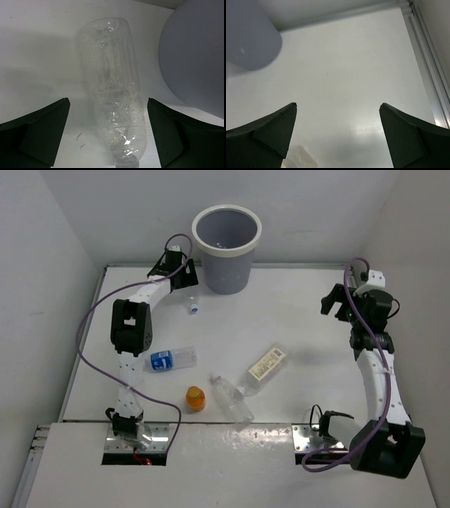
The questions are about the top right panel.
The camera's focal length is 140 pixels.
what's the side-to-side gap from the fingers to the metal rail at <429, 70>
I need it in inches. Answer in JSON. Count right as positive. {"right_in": 10.2}
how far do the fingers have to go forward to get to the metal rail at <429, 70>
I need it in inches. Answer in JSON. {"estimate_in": 8.1}
